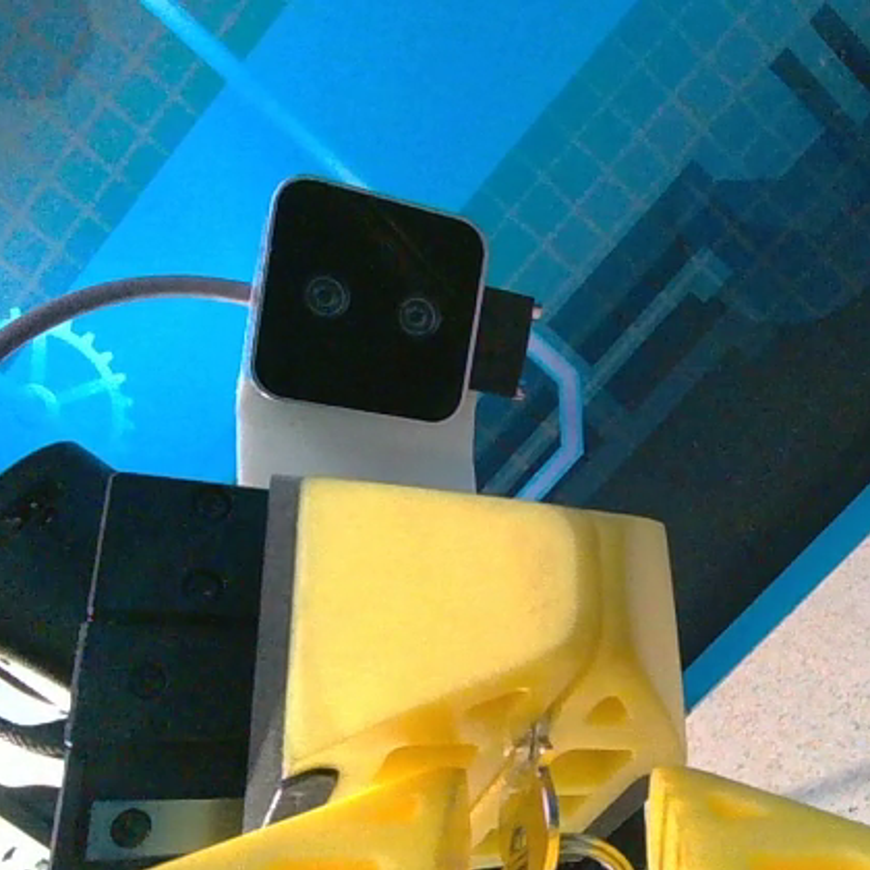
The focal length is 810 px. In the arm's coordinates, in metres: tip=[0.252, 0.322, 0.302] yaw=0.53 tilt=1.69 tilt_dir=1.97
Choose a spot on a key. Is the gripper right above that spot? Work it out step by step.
Key: at (535, 813)
Going straight down, the gripper lands at: (557, 806)
Error right in the image ≈ -0.004 m
Error up in the image ≈ 0.003 m
Image right, in the arm's axes = (cos(yaw), sin(yaw)) = (cos(0.53), sin(0.53)) = (0.863, 0.506)
Image up, in the arm's axes = (-sin(yaw), cos(yaw)) = (-0.506, 0.863)
Move = error right × image right + error up × image up = -0.004 × (0.863, 0.506) + 0.003 × (-0.506, 0.863) = (-0.005, 0.001) m
New position = tip + move = (0.252, 0.322) + (-0.005, 0.001) = (0.247, 0.323) m
Length of the move = √((-0.005)² + 0.001²) = 0.005 m
Lined up (within 0.02 m)? 0.005 < 0.02, so yes
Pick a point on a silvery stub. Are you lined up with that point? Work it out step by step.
Silvery stub: at (535, 740)
Going straight down, the gripper lands at: (557, 806)
Error right in the image ≈ 0.005 m (measured in the arm's xy plane; from this camera angle, the point appears left of the landing spot)
Error up in the image ≈ -0.002 m
Image right, in the arm's axes = (cos(yaw), sin(yaw)) = (cos(0.53), sin(0.53)) = (0.863, 0.506)
Image up, in the arm's axes = (-sin(yaw), cos(yaw)) = (-0.506, 0.863)
Move = error right × image right + error up × image up = 0.005 × (0.863, 0.506) + (-0.002) × (-0.506, 0.863) = (0.005, 0.001) m
New position = tip + move = (0.252, 0.322) + (0.005, 0.001) = (0.257, 0.323) m
Length of the move = √(0.005² + 0.001²) = 0.005 m
Lined up (within 0.02 m)? 0.005 < 0.02, so yes
